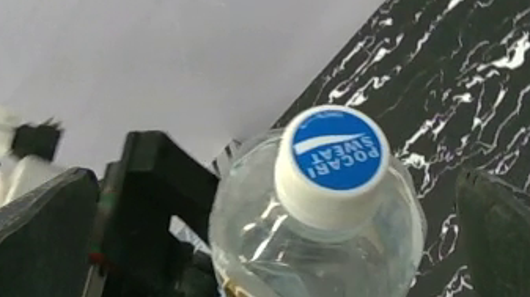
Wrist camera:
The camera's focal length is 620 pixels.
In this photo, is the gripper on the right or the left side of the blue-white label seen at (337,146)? left
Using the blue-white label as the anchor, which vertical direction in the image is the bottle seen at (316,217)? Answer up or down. down
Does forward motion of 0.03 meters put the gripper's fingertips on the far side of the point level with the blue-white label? Yes
